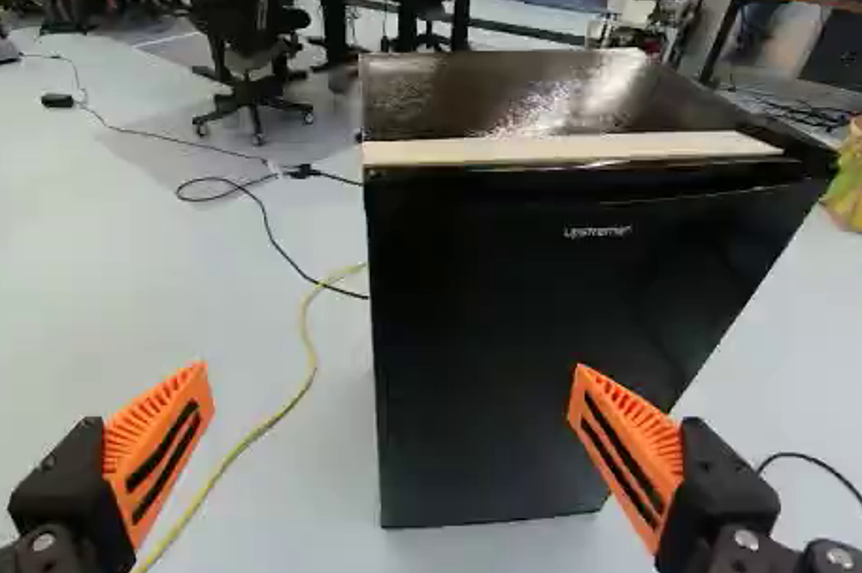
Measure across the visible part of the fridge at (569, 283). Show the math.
Real size: about 45.2 cm
Edges: (373, 293), (769, 273)
Size in the image = sqrt((769 - 373)^2 + (293 - 273)^2) = 397 px
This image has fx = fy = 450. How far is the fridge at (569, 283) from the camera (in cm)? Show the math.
Distance from the camera = focal length * real size / size in the image = 450 * 45.2 / 397 = 51.2 cm
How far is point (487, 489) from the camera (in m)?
0.82
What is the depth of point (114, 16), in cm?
484.3
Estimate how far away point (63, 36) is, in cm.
433.1
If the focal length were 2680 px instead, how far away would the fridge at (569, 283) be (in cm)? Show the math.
Distance from the camera = focal length * real size / size in the image = 2680 * 45.2 / 397 = 305.1 cm
